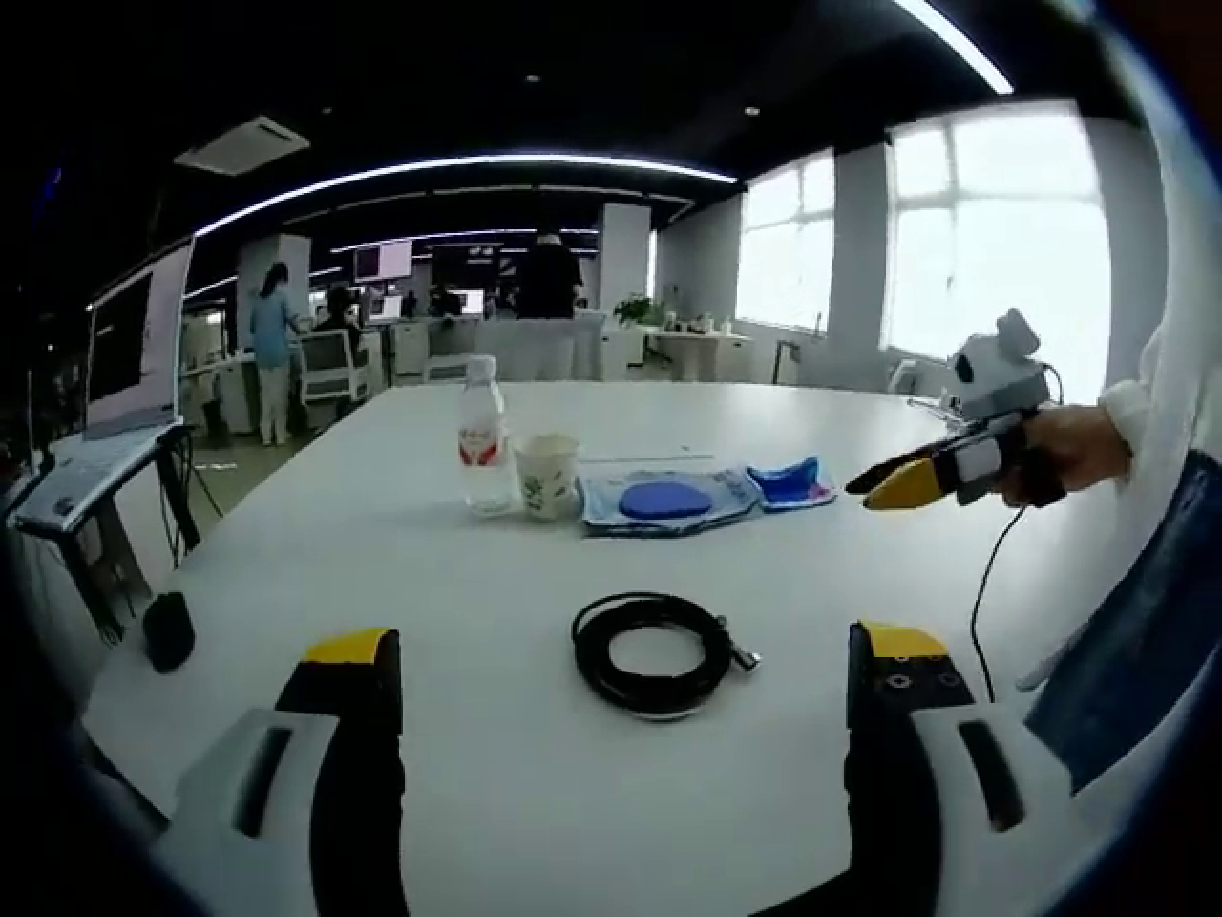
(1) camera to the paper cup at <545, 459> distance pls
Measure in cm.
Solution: 40.2 centimetres.
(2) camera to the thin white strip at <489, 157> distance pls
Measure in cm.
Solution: 320.3 centimetres.
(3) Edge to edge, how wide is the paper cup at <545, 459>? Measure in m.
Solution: 0.061 metres.
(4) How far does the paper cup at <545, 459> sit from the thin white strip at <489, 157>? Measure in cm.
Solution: 440.3 centimetres.
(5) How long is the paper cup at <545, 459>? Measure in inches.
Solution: 3.8 inches.
